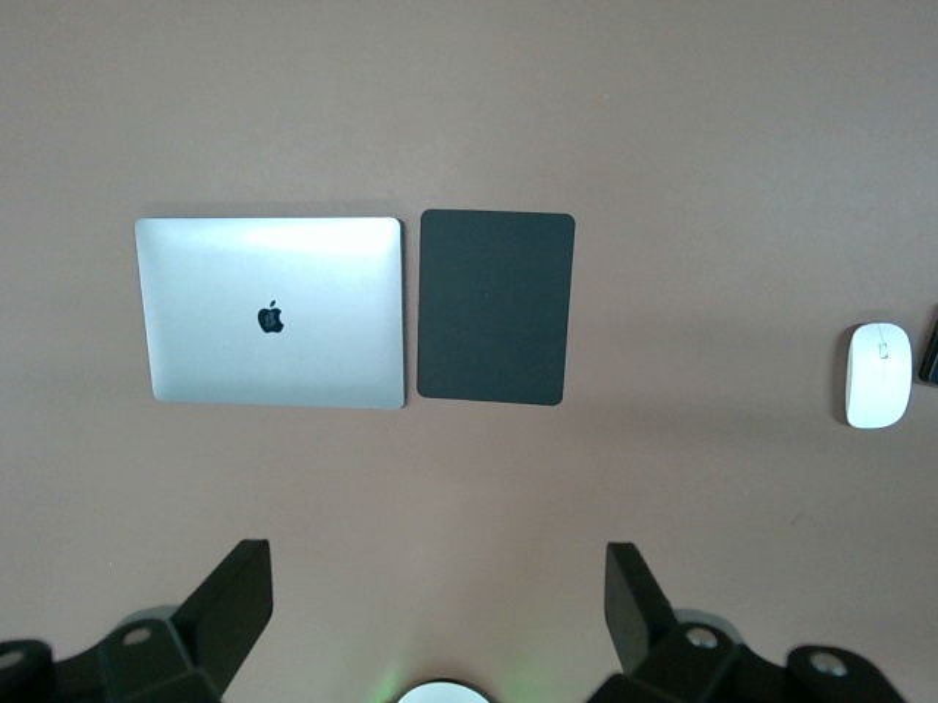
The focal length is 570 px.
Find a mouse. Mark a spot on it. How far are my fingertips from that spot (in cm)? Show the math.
Where the fingertips would meet: at (437, 572), depth ≈ 16.4 cm
Mouse: at (878, 377), depth ≈ 57.5 cm
Forward = object depth - fingertip depth = 57.5 - 16.4 = 41.1 cm
Right of the fingertips ≈ 42.4 cm
Down from the fingertips ≈ -4.2 cm
Straight-line distance = √(forward² + right² + down²) = √(41.1² + 42.4² + (-4.2)²) = 59.2 cm
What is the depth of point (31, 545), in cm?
73.0
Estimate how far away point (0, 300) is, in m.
0.67
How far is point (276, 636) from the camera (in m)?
0.72
